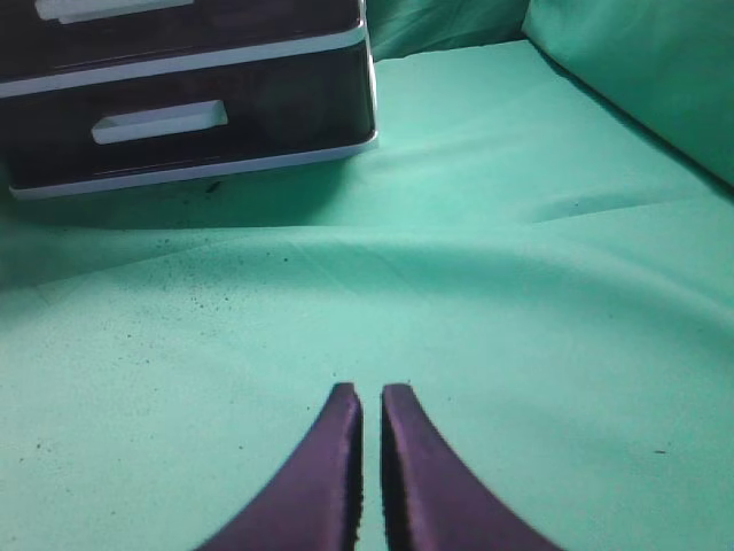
Query: When you look at this picture and think about how far things are from the camera, which would you say is nearer, the spot at (274, 278) or the spot at (307, 454)?
Result: spot at (307, 454)
Query: Using depth, how far is the green cloth near (516, 286) from the spot at (307, 454)? I need it in cm. Just the number.
Result: 21.8
Query: Does the spot at (360, 203) or the spot at (458, 346) sit farther from the camera?
Result: spot at (360, 203)
Query: How far are the spot at (204, 365) and the spot at (458, 346) from each other? I need it in cm. Just the number.
Result: 12.3
Query: Guess how far the green cloth near (516, 286) is from the lens. I need it in cm. Just the number.
Result: 28.6
